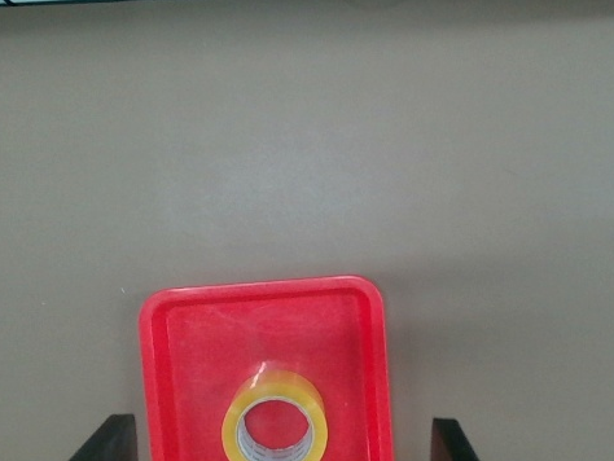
Relative to the camera, the tray floor at pixel [188, 455] sits at a depth of 22 in.
The distance separating the spot at [57, 189] and the tray floor at pixel [188, 455] is roughly 13 in.
The actual distance between the spot at [476, 25] and the spot at [253, 272] is close to 15 in.
The distance between the lens and the spot at [270, 408] is 22 in.
The spot at [380, 284] appears at a camera distance of 22 in.
Along the camera's viewing axis, the spot at [253, 272] is 22 in out.
Seen from the camera, the spot at [57, 189] lies at a depth of 22 in.
The real-world distance between the spot at [66, 216] and the spot at [355, 74] is approximately 14 in.
